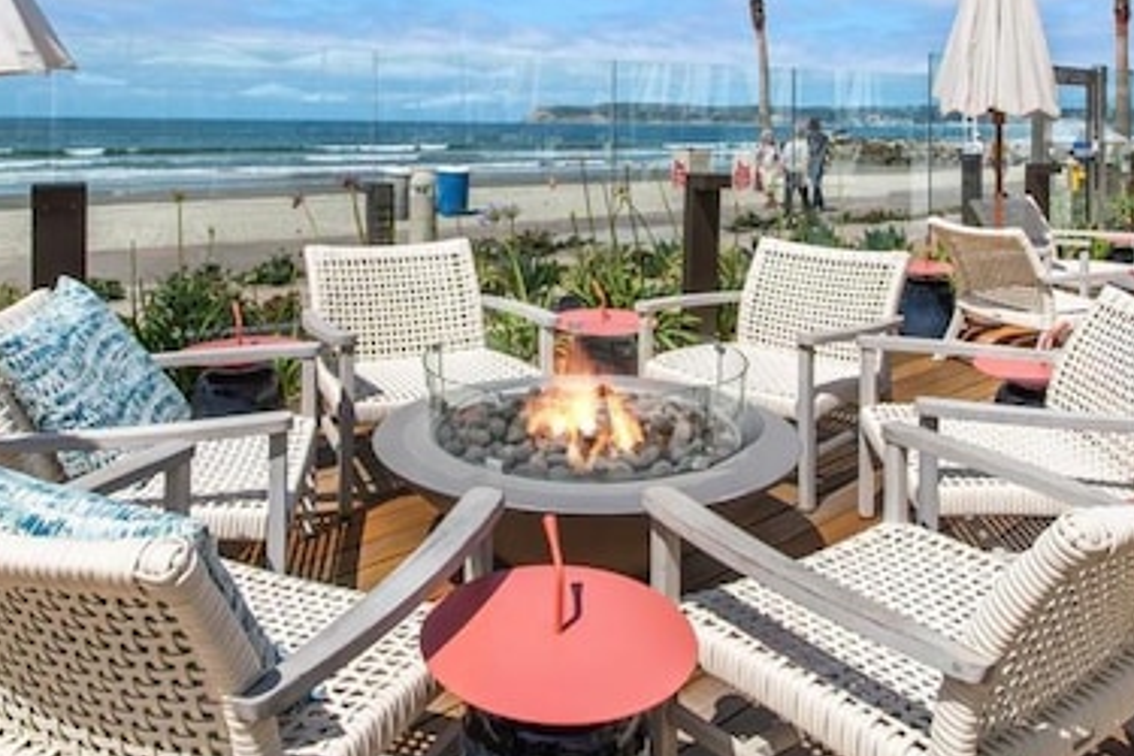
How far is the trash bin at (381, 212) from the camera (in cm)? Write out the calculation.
Edges: (378, 180), (379, 245)
Real size ≈ 34.1 cm
Size in pixels = √((379 − 378)² + (245 − 180)²) = 65 px
Focal length ≈ 1050 px
Depth = focal length × real size ÷ size in pixels = 1050 × 34.1 ÷ 65 = 550.8 cm
